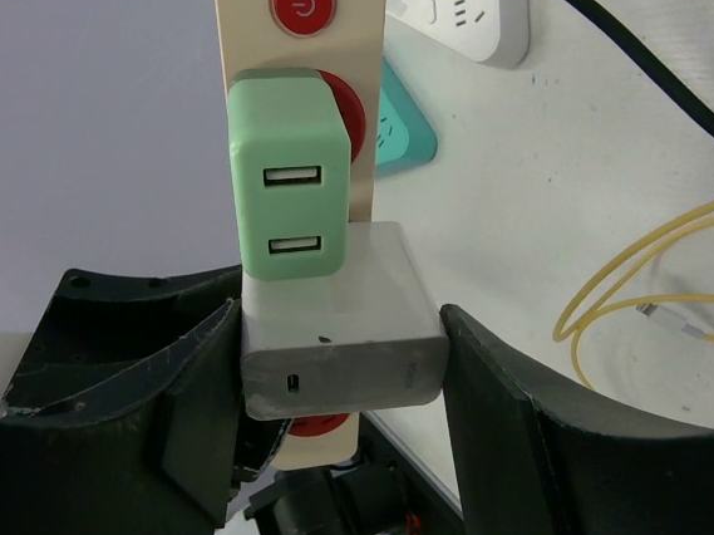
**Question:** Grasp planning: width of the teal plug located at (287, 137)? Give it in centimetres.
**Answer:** Somewhere near 2.7 cm.

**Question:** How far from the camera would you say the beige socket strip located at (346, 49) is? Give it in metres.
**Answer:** 0.135 m, roughly.

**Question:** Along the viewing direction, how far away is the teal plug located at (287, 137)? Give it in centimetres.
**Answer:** I'd estimate 10.8 cm.

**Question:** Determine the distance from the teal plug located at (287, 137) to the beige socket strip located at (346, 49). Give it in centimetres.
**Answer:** Close to 4.4 cm.

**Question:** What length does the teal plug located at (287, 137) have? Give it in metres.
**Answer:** Around 0.055 m, longest side.

